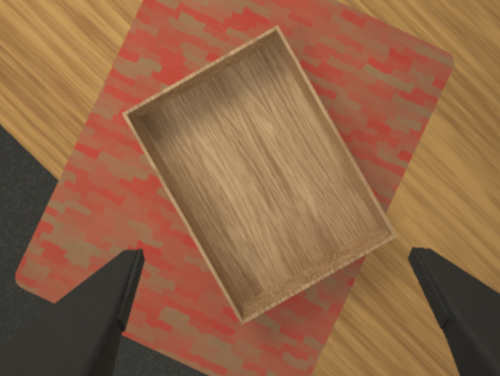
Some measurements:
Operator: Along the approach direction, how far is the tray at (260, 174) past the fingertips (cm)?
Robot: Approx. 22.0 cm
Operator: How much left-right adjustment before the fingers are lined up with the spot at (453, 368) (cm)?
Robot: 20.8 cm to the right
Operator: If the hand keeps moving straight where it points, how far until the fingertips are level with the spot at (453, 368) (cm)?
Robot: Approx. 10.6 cm
